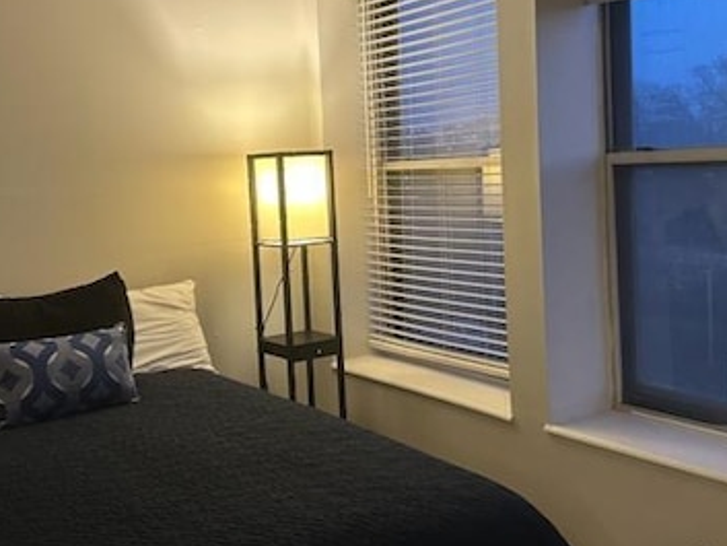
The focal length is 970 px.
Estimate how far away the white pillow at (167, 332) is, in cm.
322.9
